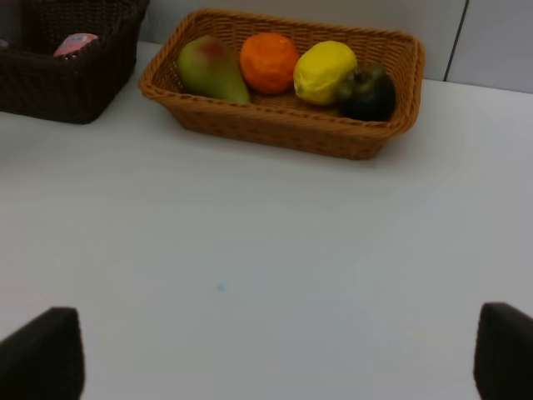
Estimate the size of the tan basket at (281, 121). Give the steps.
True span ≈ 29.5 cm
Edges: (148, 67), (419, 100)
Span in pixels = √((419 - 148)² + (100 - 67)²) = 273 px
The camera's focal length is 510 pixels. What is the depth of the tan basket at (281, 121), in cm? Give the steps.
Depth = focal length · true span / span in pixels = 510 · 29.5 / 273 = 55.1 cm
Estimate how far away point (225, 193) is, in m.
0.518
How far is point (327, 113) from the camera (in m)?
0.598
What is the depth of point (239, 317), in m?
0.423
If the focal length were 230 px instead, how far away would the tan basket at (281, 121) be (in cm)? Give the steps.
Depth = focal length · true span / span in pixels = 230 · 29.5 / 273 = 24.9 cm
